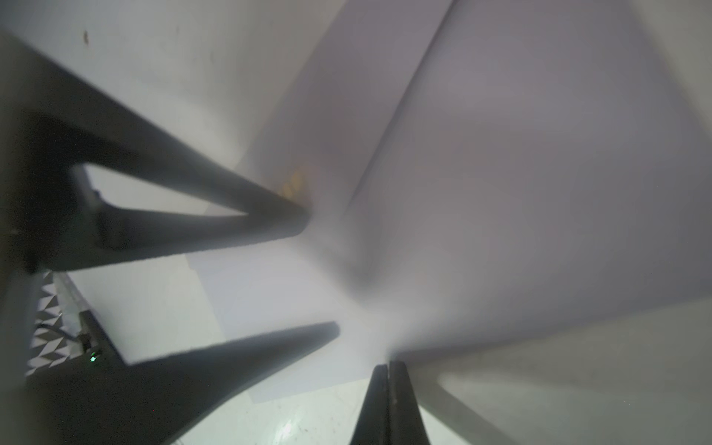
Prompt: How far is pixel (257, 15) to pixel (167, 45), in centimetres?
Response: 7.0 centimetres

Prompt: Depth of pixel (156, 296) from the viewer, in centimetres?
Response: 19.5 centimetres

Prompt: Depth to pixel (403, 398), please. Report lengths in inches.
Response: 2.8 inches

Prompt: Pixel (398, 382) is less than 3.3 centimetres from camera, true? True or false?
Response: False

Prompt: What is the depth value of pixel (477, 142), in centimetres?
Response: 6.8 centimetres

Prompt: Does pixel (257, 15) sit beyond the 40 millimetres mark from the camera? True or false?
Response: True

